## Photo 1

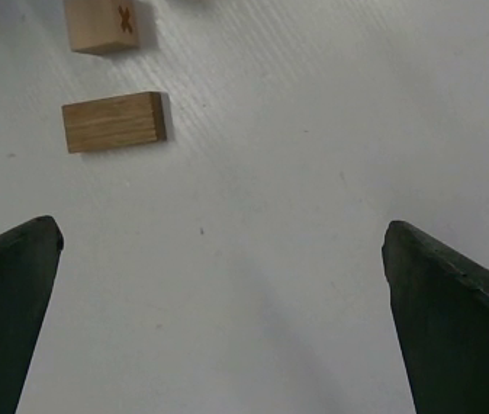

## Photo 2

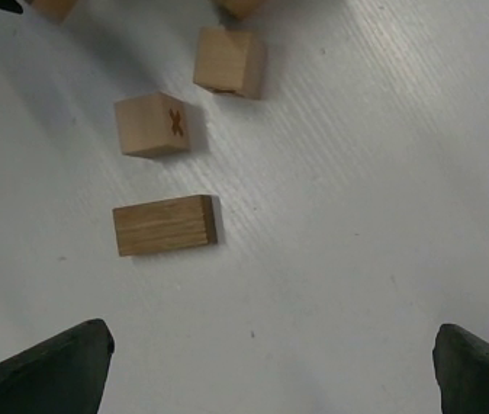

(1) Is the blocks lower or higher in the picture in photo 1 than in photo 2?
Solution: higher
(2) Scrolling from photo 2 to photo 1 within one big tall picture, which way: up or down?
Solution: down
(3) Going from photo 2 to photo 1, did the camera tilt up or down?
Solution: down
